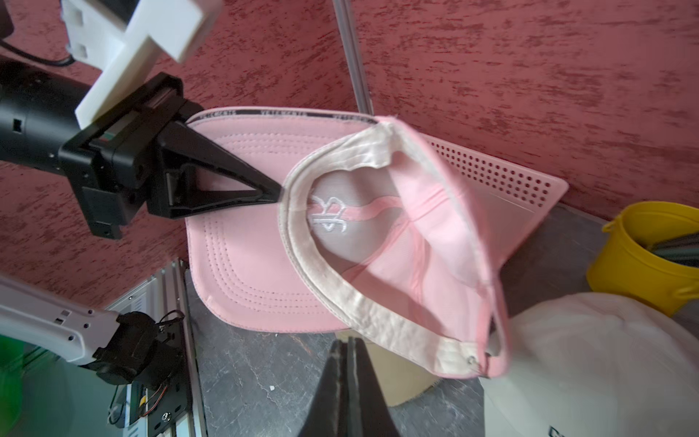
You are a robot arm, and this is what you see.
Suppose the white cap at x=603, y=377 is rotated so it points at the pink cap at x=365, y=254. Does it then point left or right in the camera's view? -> left
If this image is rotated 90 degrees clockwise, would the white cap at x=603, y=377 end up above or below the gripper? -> below
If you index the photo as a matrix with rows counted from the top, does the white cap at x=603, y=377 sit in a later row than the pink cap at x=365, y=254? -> yes
